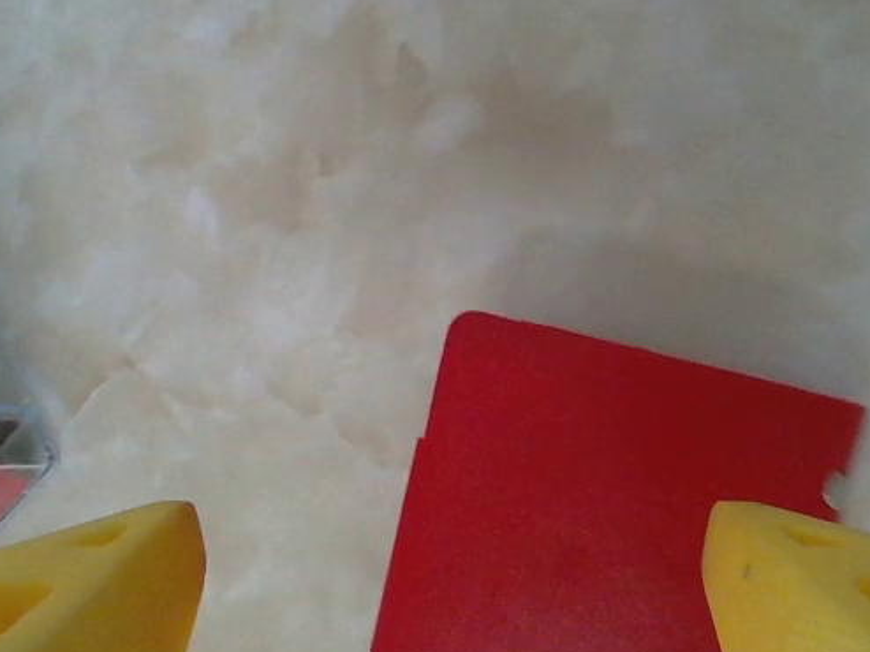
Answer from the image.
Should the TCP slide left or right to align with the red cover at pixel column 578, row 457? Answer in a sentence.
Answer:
For alignment with the red cover at pixel column 578, row 457, the direction of travel is right.
